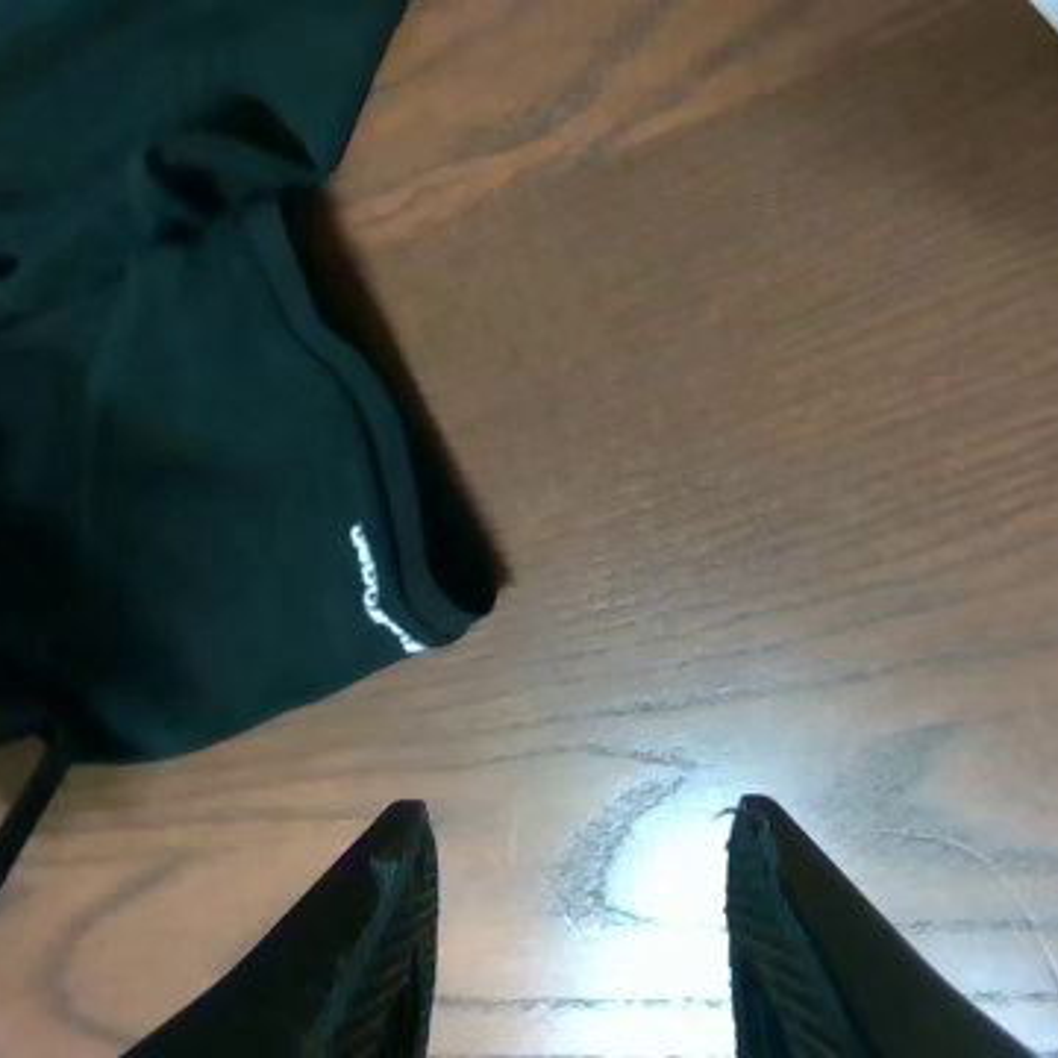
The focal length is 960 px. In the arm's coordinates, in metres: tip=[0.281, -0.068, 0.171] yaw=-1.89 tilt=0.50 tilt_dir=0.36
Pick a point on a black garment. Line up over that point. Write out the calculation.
Black garment: pixel (42, 486)
Spot straight below the gripper: (793, 622)
Offset right in the picture ≈ -0.270 m
Offset up in the picture ≈ 0.036 m
Picture right, in the arm's axes = (cos(yaw), sin(yaw)) = (cos(-1.89), sin(-1.89)) = (-0.314, -0.949)
Picture up, in the arm's axes = (-sin(yaw), cos(yaw)) = (0.949, -0.314)
Move = offset right × picture right + offset up × picture up = -0.270 × (-0.314, -0.949) + 0.036 × (0.949, -0.314) = (0.119, 0.245) m
Target = tip + move = (0.281, -0.068) + (0.119, 0.245) = (0.400, 0.177) m
Distance to move = √(0.119² + 0.245²) = 0.272 m
Lined up already (within 0.02 m)? 0.272 ≥ 0.02, so no
